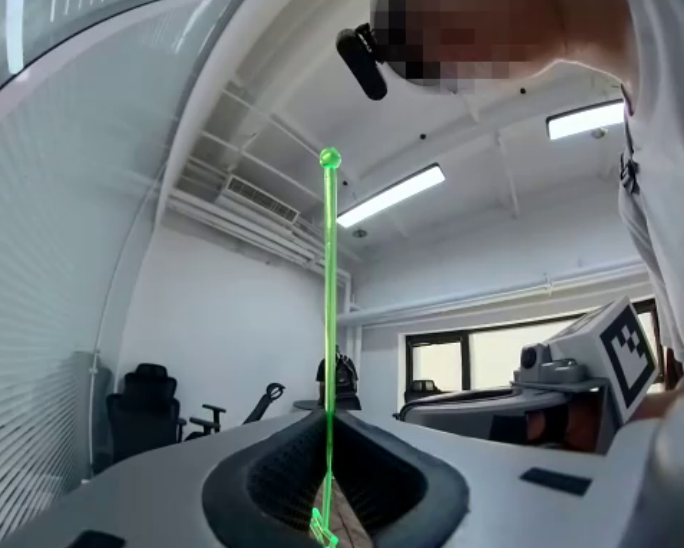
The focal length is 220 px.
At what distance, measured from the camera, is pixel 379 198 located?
2.026 meters

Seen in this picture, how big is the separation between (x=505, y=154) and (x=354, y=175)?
1.594 m

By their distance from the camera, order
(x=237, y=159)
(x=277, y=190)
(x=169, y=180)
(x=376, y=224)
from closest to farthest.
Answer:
(x=169, y=180)
(x=237, y=159)
(x=277, y=190)
(x=376, y=224)

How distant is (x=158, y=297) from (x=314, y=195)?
204.2 cm

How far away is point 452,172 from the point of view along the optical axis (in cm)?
222.4

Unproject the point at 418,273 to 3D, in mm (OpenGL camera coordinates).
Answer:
(1094, 24, -3057)

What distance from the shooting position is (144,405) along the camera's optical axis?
2.946ft

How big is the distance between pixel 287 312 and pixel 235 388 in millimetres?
1241

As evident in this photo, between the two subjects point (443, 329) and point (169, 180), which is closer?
point (169, 180)

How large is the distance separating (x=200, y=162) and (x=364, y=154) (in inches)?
69.52

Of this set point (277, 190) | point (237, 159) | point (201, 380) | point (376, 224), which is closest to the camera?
point (201, 380)

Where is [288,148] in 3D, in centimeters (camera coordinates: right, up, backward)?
(-54.3, 134.1, -213.6)

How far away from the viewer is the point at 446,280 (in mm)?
2746

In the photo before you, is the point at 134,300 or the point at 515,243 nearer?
the point at 134,300

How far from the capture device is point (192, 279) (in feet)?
6.885

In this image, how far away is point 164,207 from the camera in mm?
1799

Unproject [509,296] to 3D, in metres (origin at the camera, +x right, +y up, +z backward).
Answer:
(1.769, -0.187, -1.974)

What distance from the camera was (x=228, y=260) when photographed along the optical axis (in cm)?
251.9

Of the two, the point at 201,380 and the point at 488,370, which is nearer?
the point at 201,380

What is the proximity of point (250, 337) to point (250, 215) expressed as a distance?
1.441 metres

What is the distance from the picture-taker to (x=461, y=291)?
89.31 inches

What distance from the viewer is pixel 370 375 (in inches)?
123.25

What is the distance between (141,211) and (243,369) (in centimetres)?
193.6
